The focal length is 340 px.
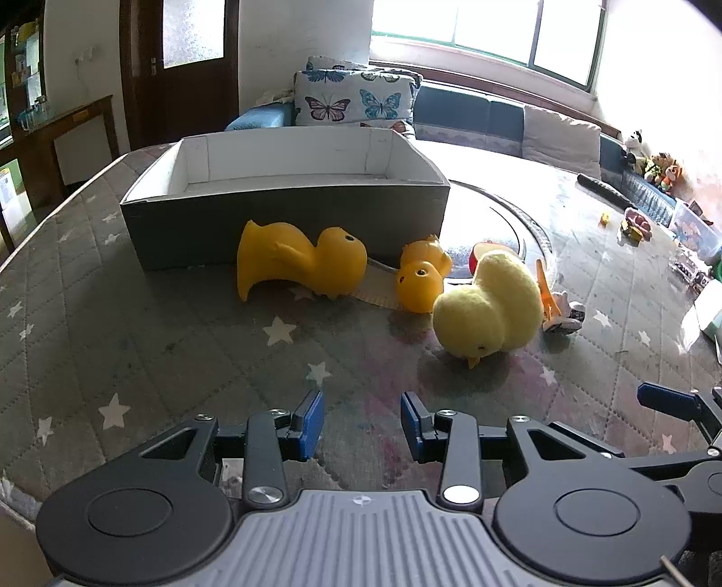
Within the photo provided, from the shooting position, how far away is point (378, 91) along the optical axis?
1383 mm

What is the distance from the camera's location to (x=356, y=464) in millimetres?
165

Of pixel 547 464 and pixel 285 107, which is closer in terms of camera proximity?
pixel 547 464

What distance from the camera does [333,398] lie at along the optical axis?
193 mm

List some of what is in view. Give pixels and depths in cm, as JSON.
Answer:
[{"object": "small rubber duck", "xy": [422, 279], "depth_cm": 22.3}, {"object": "plush chick", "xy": [490, 307], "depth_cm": 19.2}, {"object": "butterfly cushion", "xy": [352, 101], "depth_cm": 139.6}, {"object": "dark wooden door", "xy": [180, 67], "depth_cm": 153.9}, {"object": "large rubber duck", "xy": [300, 263], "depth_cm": 22.0}, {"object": "box", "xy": [289, 217], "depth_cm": 24.9}]

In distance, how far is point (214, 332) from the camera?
218 millimetres

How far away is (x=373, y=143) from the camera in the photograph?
39.1 cm

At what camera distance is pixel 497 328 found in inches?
7.50

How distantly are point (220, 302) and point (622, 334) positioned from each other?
36.0 centimetres

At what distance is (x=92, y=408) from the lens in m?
0.162

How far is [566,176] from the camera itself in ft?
1.998

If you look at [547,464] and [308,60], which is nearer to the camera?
[547,464]

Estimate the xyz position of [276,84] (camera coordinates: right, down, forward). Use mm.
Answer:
(-514, -1379, 1593)

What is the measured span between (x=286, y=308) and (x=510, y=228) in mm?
292

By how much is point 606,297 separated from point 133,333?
443mm

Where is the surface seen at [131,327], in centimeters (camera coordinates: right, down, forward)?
(-17.8, 0.8, 21.3)

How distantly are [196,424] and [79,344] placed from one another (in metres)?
0.207
